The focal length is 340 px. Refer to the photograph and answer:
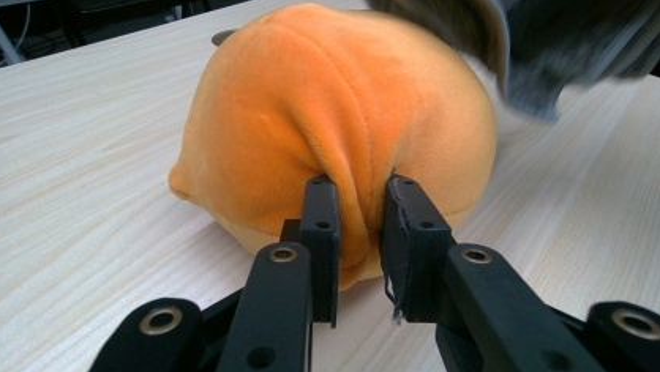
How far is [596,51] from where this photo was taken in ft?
0.531

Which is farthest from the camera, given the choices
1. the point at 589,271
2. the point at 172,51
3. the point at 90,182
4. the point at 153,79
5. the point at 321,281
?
the point at 172,51

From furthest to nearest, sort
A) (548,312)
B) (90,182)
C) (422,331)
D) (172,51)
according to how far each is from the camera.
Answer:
(172,51) → (90,182) → (422,331) → (548,312)

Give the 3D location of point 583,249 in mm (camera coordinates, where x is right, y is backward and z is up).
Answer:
(139, -186, -35)

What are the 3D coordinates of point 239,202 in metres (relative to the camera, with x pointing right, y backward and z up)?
(-0.031, -0.117, -0.006)

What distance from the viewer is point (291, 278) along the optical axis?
64 mm

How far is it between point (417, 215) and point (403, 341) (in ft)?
0.298

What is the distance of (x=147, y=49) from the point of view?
327mm

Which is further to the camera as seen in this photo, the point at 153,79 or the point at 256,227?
the point at 153,79

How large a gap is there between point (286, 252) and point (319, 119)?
4.0 cm

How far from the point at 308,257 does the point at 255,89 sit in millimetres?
56

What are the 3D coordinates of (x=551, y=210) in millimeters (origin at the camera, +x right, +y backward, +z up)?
(134, -205, -15)

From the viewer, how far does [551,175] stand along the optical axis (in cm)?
22.7

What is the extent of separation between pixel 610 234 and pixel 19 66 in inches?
18.05

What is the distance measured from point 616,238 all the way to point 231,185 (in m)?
0.212

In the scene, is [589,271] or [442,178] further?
[589,271]

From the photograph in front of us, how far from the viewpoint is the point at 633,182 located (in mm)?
227

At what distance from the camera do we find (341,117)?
0.096m

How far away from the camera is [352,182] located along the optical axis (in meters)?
0.098

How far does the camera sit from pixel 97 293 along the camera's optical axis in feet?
0.509

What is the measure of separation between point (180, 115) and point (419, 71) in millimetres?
205

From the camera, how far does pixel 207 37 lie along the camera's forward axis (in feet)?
1.163

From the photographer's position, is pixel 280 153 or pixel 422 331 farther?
pixel 422 331
